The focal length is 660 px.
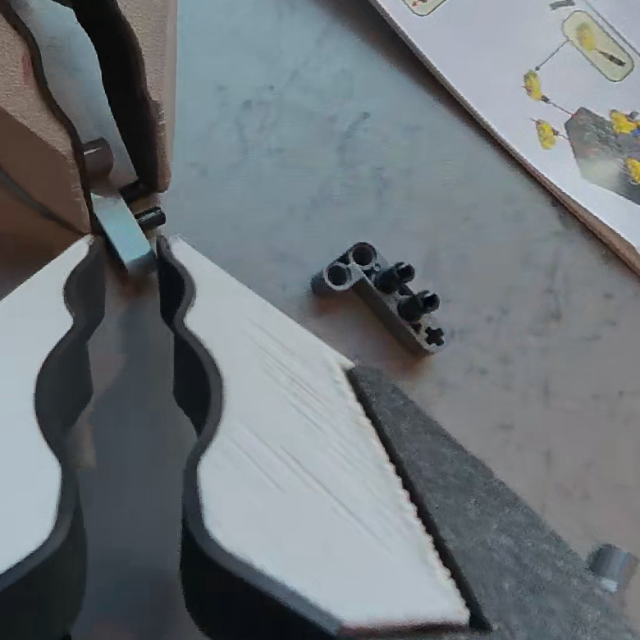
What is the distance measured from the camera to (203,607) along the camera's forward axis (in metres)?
0.07

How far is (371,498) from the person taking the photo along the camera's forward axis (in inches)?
3.21

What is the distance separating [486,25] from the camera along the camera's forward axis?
195 millimetres

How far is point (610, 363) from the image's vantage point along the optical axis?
0.19 metres

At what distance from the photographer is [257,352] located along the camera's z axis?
4.00 inches

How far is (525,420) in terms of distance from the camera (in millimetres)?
175

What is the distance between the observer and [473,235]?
183mm

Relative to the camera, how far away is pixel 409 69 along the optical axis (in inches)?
7.43
